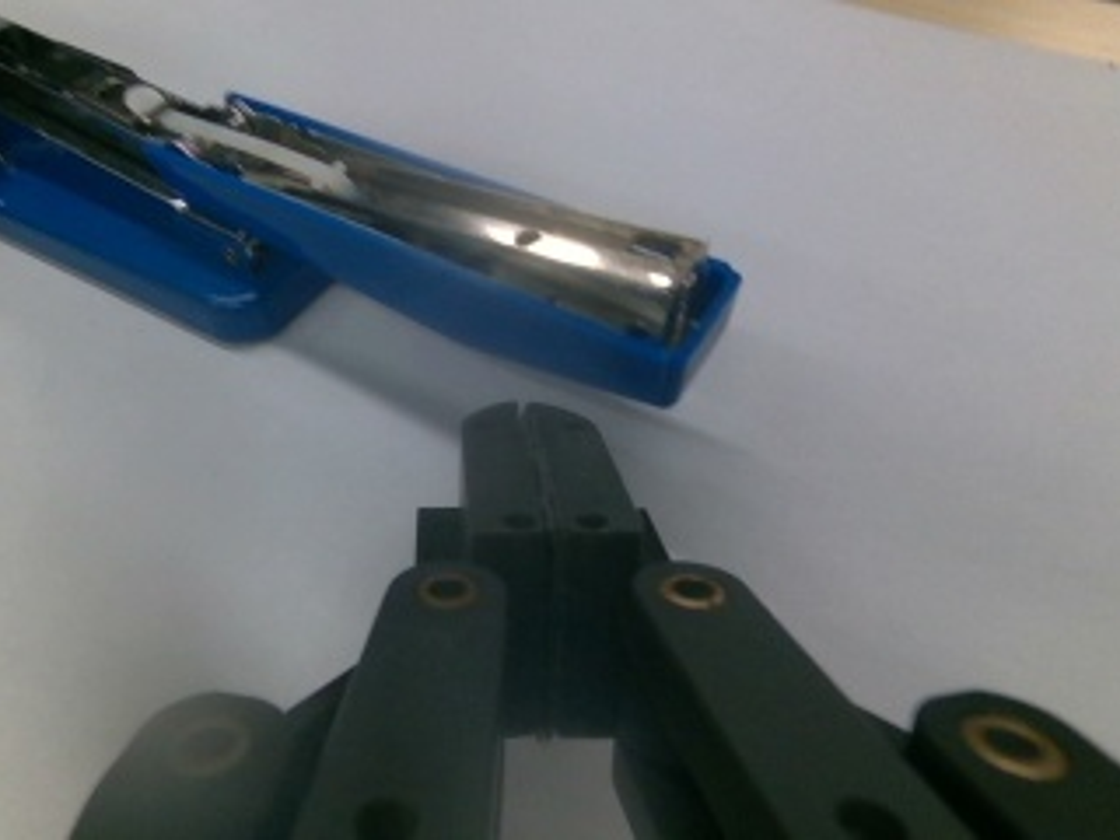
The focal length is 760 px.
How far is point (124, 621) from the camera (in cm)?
12.3
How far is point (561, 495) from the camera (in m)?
0.082
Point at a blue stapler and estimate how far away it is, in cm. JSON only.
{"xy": [225, 204], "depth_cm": 15.0}
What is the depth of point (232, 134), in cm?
15.2
